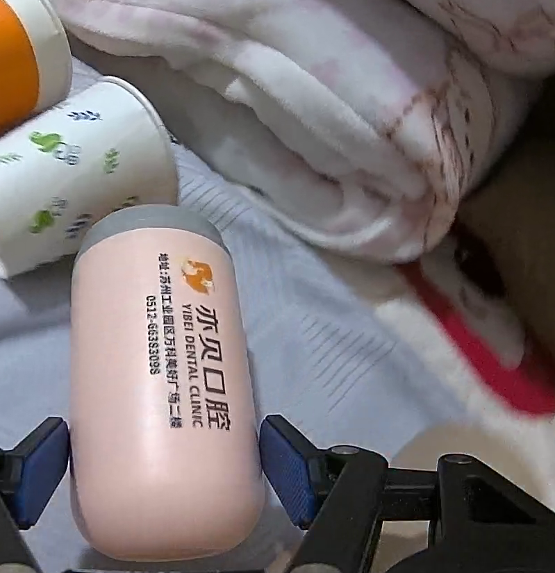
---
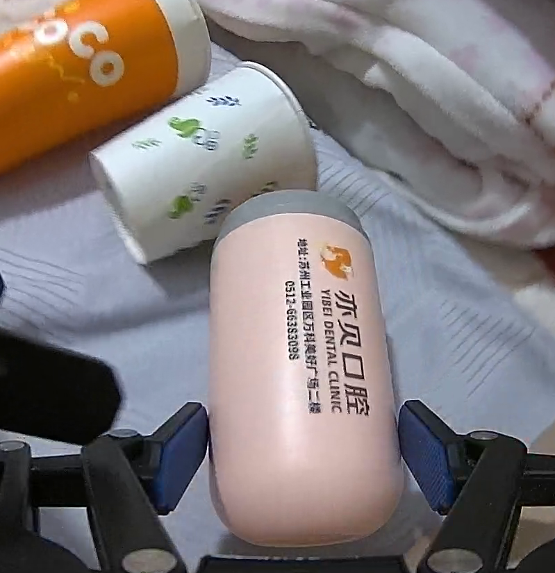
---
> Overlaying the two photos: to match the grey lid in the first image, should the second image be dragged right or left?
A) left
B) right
A)
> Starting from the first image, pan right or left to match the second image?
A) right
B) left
B)
